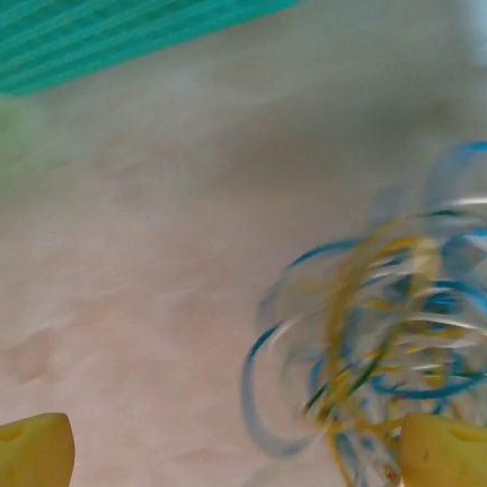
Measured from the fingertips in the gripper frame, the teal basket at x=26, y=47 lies eight centimetres left, eight centimetres up and thirteen centimetres forward.
